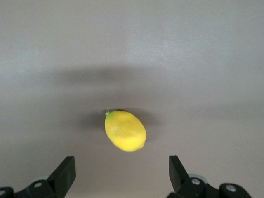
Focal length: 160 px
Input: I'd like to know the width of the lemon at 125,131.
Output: About 0.071 m.
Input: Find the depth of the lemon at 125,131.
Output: About 0.267 m.
